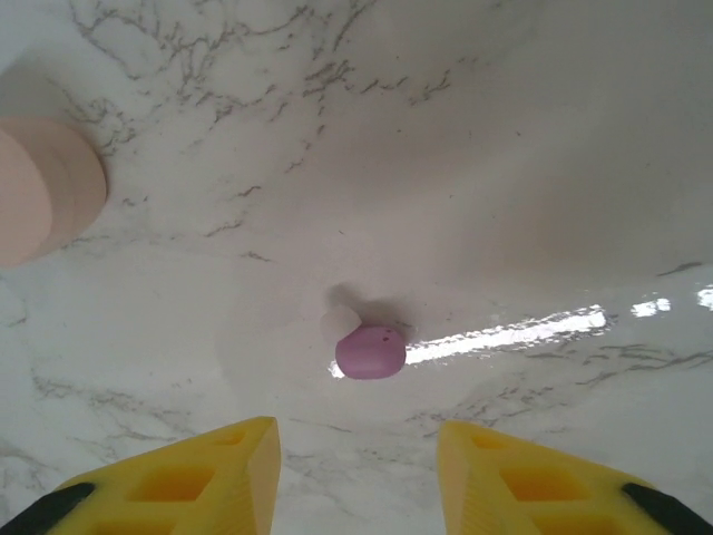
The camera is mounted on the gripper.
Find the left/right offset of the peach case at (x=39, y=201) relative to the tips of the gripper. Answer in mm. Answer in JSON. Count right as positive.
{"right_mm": -94}
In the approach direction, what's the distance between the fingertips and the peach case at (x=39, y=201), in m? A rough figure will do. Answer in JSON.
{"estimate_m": 0.06}
